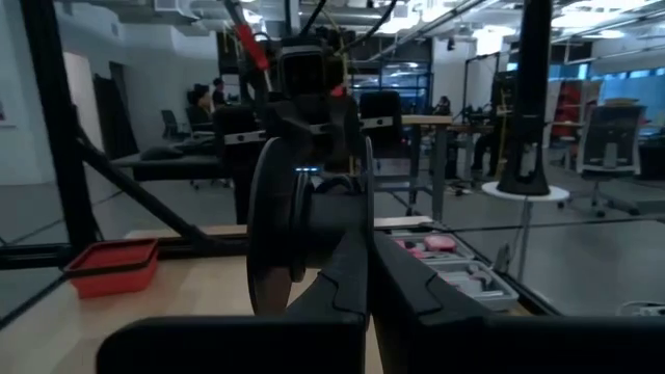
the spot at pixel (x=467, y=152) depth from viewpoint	429.6 cm
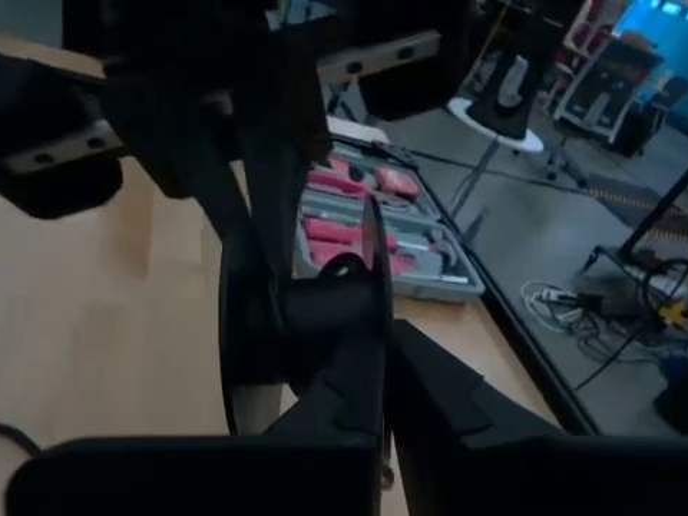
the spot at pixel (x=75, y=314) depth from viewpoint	31.3 cm
